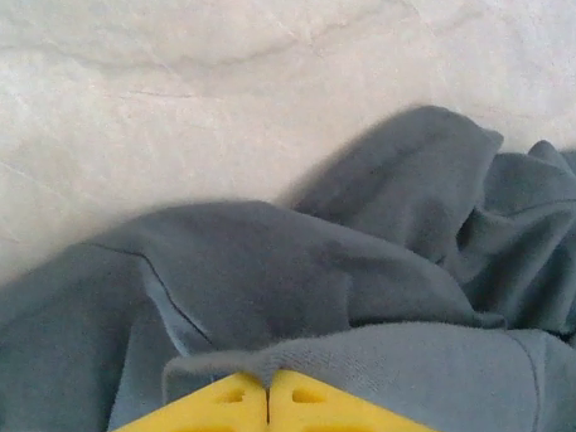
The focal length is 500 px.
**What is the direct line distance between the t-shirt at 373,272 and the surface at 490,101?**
15.7 cm.

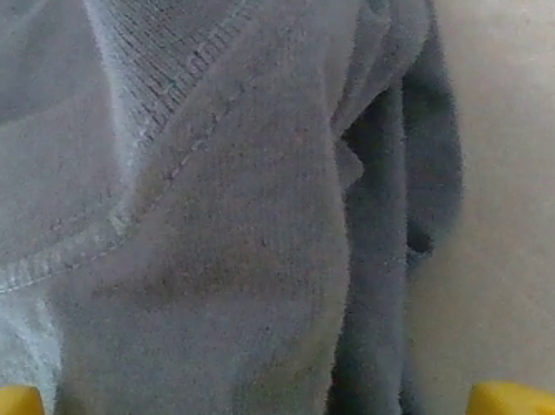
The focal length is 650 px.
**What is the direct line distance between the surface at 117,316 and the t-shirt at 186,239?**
1.5 cm.

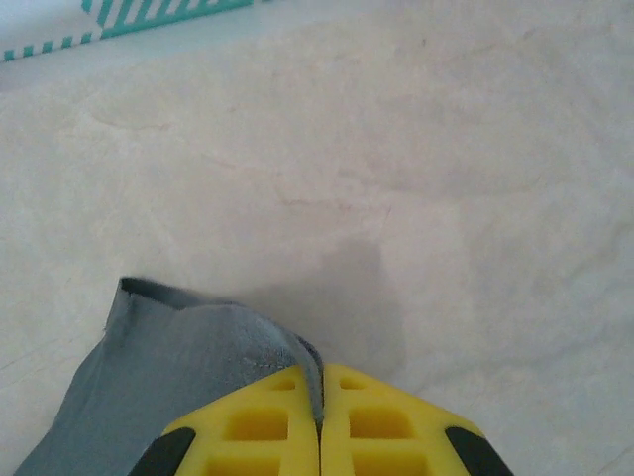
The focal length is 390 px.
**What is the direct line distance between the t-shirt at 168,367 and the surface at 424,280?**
13.6 cm.

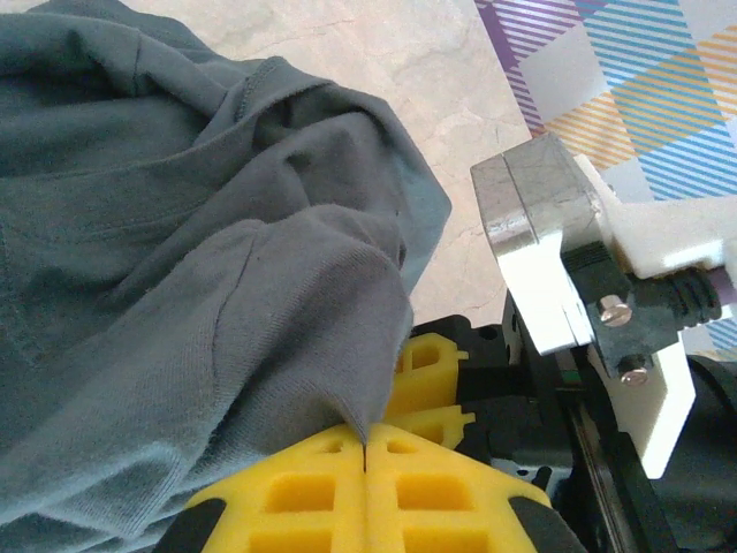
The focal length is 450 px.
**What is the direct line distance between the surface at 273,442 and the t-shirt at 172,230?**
11.6 cm.

